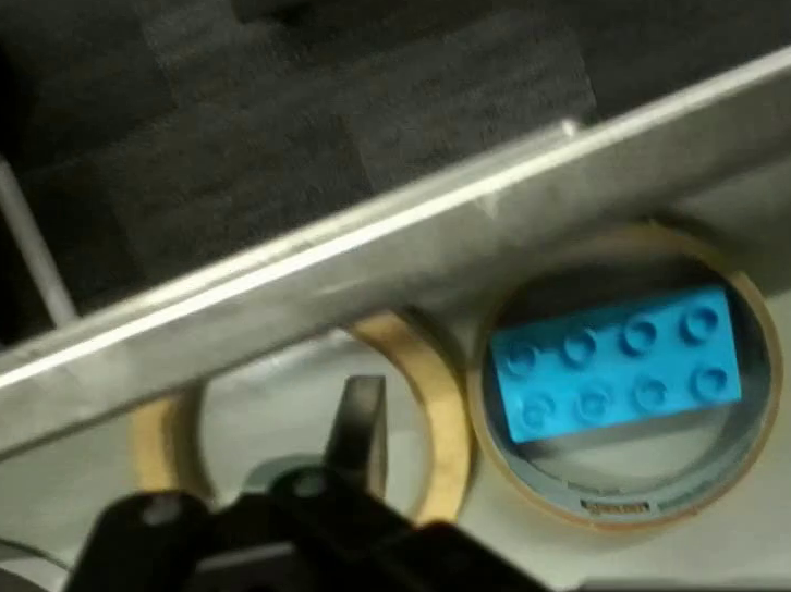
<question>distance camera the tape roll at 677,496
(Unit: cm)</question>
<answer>22.9 cm</answer>
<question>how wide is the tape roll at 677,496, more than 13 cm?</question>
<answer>no</answer>
